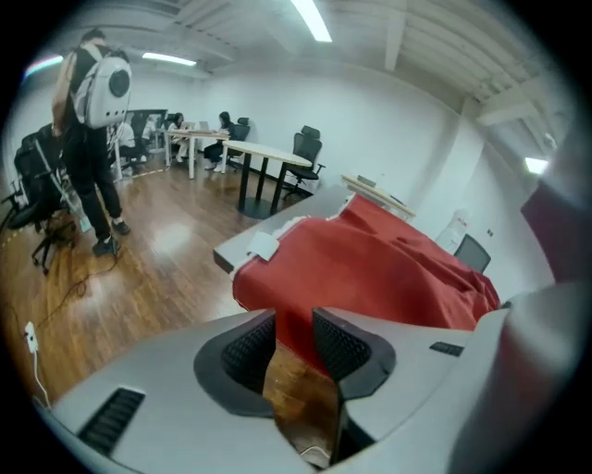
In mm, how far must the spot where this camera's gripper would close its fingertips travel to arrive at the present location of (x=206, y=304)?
887

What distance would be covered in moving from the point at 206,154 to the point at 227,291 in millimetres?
2744

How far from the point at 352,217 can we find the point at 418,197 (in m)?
2.588

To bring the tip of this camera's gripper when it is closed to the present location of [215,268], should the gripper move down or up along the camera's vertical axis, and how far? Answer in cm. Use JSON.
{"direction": "down", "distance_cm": 18.2}

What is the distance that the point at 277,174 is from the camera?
2875 mm

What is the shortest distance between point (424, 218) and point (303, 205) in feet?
8.443

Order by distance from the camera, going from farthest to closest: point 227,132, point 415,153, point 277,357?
point 227,132, point 415,153, point 277,357

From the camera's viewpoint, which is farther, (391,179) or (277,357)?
(391,179)

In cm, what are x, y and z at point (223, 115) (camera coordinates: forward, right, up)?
(197.8, -137.5, 230.4)

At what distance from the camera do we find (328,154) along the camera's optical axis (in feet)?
7.417

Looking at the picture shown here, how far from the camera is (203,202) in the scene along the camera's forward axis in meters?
1.512

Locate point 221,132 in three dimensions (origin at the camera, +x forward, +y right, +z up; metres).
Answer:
(2.064, -1.379, 1.926)

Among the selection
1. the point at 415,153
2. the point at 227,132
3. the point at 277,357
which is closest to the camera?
the point at 277,357

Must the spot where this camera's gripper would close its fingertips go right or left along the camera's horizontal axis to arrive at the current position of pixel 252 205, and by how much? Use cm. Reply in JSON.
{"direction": "left", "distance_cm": 57.3}

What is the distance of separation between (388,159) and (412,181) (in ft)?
1.823

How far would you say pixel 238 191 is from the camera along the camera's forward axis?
200.7 cm

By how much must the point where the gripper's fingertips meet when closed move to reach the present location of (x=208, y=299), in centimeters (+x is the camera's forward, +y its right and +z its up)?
(62.9, -54.6, -33.6)

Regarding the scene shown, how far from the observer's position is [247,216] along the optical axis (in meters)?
1.562

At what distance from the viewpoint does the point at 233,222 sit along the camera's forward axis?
139.2 cm

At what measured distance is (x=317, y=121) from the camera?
6.704 ft

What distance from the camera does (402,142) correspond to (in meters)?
1.645

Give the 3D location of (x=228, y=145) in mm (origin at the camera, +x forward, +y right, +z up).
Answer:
(1039, -600, 803)

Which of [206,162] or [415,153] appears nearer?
[415,153]

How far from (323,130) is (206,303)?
9.329 feet

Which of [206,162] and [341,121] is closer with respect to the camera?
[341,121]

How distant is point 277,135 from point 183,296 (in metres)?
2.987

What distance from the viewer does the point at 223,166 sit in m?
2.389
